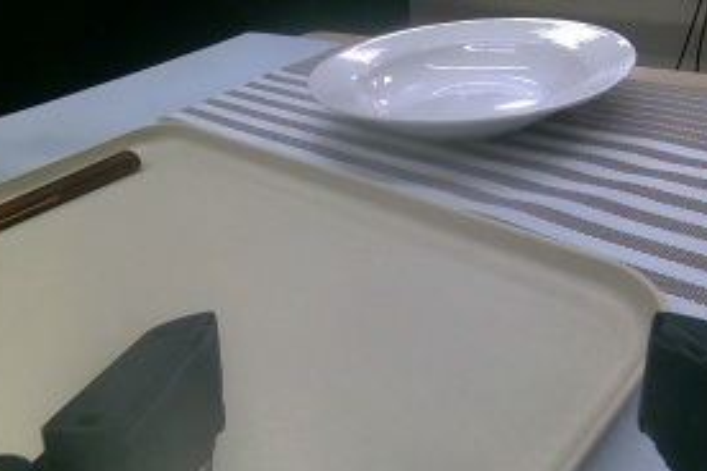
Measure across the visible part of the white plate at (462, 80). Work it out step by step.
Real span ≈ 19.4 cm
Edge pixels: (311, 89), (628, 69)
Span in the image = √((628 - 311)² + (89 - 69)²) = 318 px
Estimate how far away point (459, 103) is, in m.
0.383
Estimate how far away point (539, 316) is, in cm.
21.3
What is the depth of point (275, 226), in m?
0.289
